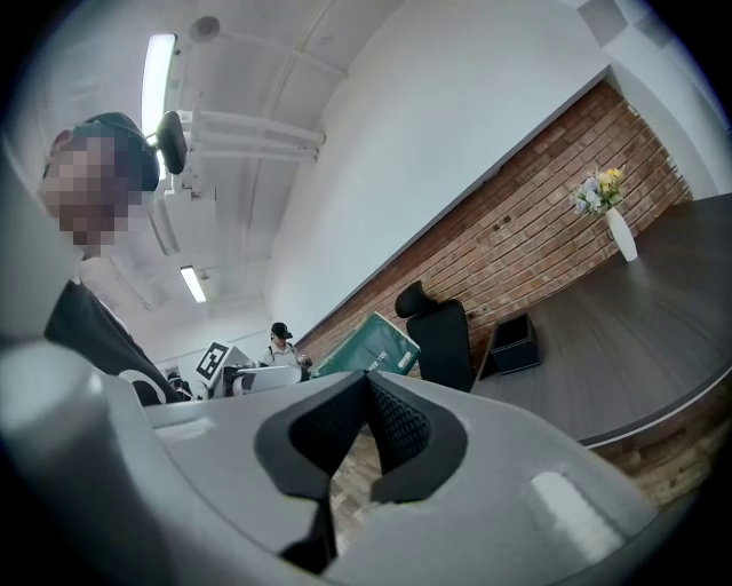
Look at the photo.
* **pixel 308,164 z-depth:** 140 centimeters
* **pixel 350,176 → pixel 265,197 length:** 134 centimeters
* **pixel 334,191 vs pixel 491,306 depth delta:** 44 centimeters
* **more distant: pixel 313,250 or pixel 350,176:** pixel 313,250
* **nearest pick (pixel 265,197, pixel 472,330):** pixel 472,330
